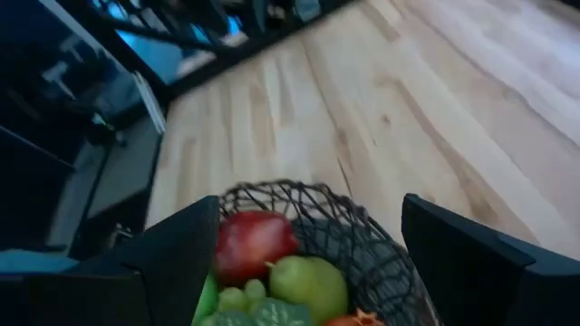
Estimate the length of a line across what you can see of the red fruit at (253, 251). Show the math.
Physical size ≈ 6.5 cm
Edges: (238, 213), (264, 276)
Size in the image = √((264 - 238)² + (276 - 213)²) = 68 px
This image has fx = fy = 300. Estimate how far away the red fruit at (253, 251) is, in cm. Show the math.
Depth = focal length × physical size / size in the image = 300 × 6.5 / 68 = 28.7 cm
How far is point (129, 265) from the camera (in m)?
0.060
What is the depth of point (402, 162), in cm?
37.6
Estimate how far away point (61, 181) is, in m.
2.445
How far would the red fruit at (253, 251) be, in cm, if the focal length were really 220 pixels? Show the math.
Depth = focal length × physical size / size in the image = 220 × 6.5 / 68 = 21.0 cm
